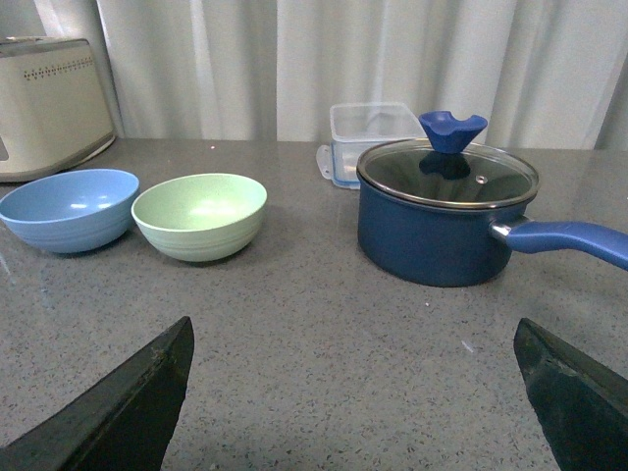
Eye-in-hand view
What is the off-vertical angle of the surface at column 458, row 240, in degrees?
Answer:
5
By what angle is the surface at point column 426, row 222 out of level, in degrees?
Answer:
85
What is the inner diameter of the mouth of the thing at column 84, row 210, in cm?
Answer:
12.8
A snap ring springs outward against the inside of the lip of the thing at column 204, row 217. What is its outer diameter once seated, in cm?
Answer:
12.5
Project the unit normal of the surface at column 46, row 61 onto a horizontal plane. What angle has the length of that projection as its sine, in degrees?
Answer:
89
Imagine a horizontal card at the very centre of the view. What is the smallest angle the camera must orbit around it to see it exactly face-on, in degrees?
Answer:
60
